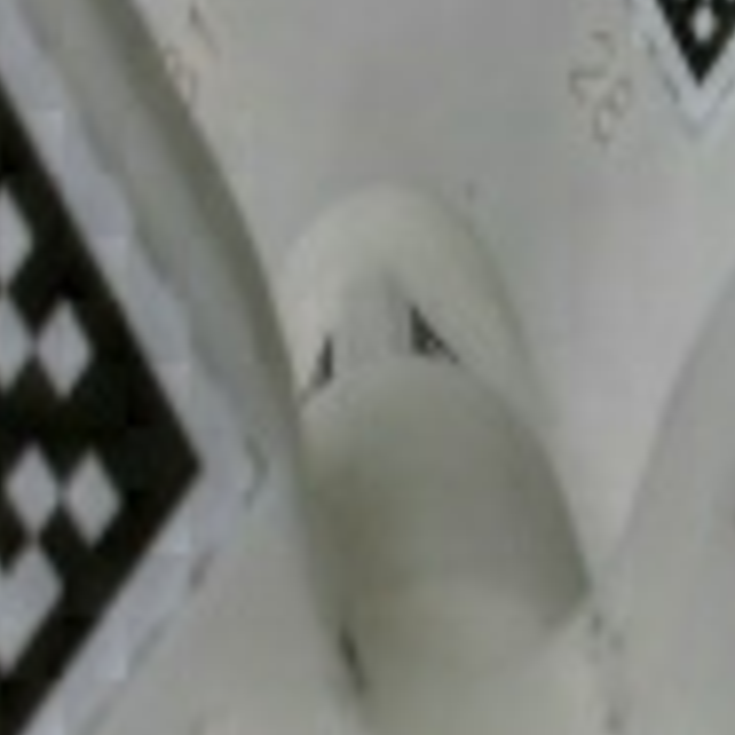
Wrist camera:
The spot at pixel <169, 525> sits 7.4 centimetres from the camera.
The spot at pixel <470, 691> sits 8.6 centimetres from the camera.
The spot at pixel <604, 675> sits 8.0 centimetres from the camera.
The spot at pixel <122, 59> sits 7.1 centimetres from the camera.
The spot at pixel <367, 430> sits 12.0 centimetres from the camera.
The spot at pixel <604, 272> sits 18.8 centimetres from the camera.
